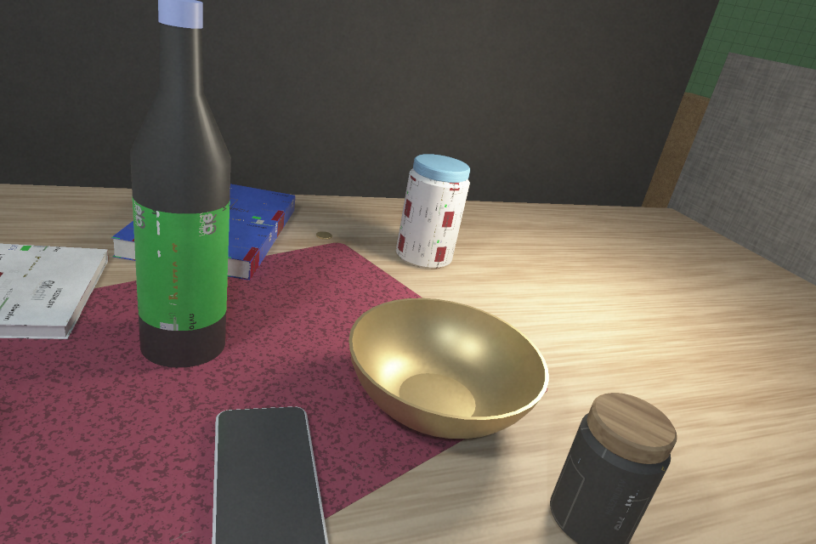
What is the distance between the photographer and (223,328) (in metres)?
0.534

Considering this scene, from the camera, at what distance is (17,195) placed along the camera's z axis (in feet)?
2.509

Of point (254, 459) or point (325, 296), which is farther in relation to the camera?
point (325, 296)

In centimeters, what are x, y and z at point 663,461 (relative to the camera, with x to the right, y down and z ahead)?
(17.1, 12.7, 38.0)

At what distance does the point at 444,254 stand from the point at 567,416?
0.971 ft

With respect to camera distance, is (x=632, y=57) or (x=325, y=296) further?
(x=632, y=57)

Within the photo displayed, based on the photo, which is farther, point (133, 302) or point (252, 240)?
point (252, 240)

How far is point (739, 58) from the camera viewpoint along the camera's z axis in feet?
3.627

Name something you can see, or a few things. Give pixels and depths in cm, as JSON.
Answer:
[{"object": "jar", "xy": [612, 469], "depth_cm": 37.5}]

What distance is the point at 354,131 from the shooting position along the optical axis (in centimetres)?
103.1

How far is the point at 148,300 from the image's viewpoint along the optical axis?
48.3 centimetres

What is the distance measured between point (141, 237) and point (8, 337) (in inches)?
6.78

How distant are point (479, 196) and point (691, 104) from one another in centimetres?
154.0

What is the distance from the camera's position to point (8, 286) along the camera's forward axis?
55.0 centimetres

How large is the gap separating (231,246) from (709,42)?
3.372 m

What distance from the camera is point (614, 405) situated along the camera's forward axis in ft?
1.309

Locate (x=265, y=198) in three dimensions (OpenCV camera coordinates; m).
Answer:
(-0.210, -0.108, 0.836)

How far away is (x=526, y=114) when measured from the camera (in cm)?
113.8
